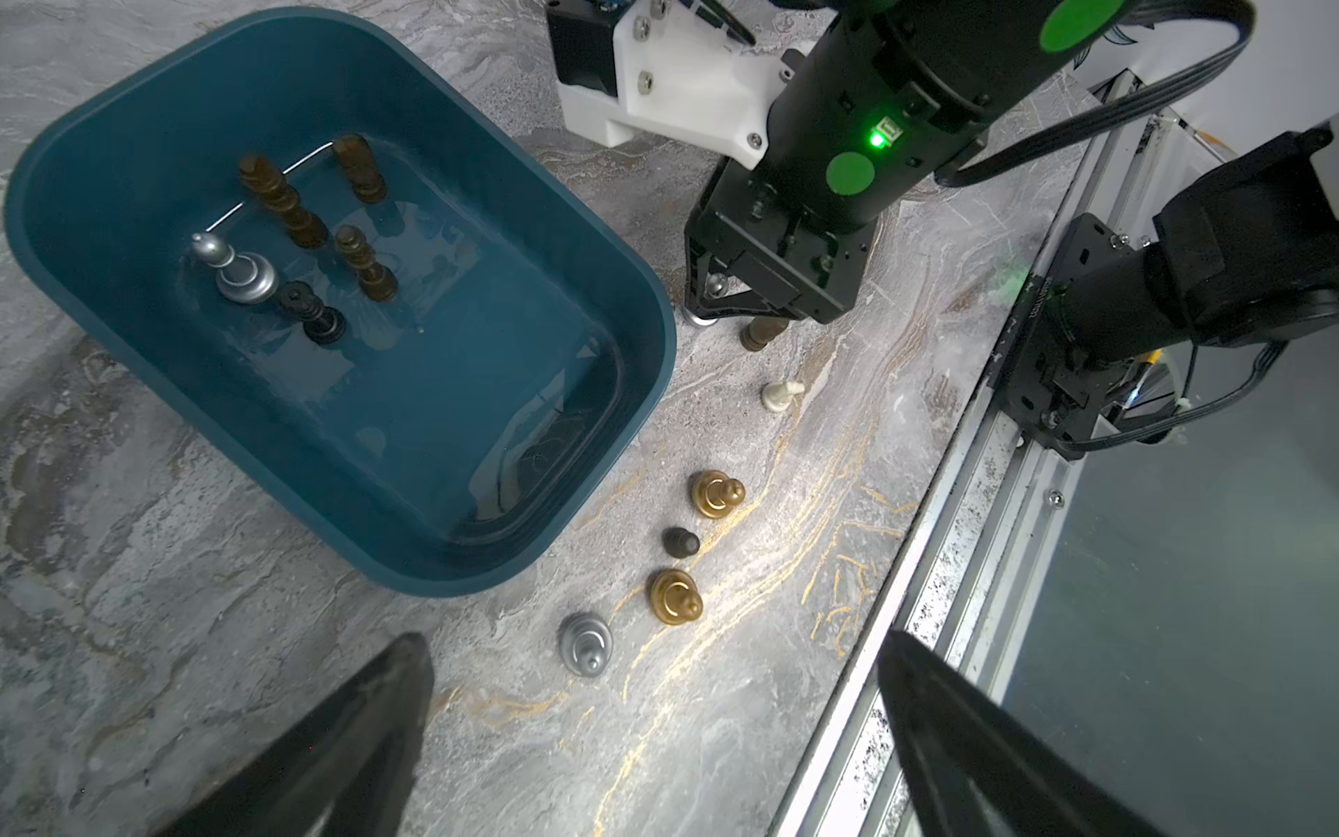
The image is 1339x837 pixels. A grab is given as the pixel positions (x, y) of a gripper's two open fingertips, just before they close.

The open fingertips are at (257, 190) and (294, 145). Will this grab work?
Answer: No

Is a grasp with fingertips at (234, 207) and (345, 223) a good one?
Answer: Yes

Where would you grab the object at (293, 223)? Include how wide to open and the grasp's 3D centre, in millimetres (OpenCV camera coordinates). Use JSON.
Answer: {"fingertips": [[251, 204], [330, 222]], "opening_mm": 35, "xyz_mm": [-181, -84, 230]}

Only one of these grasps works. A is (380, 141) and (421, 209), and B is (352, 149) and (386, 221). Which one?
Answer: B

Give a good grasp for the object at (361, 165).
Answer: [[343, 195], [395, 174]]

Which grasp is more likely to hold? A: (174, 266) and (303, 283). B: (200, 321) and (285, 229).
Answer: A

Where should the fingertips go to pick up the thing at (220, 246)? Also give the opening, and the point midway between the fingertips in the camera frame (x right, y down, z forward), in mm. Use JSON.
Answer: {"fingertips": [[212, 229], [275, 317]], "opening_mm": 53, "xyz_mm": [-203, -56, 227]}

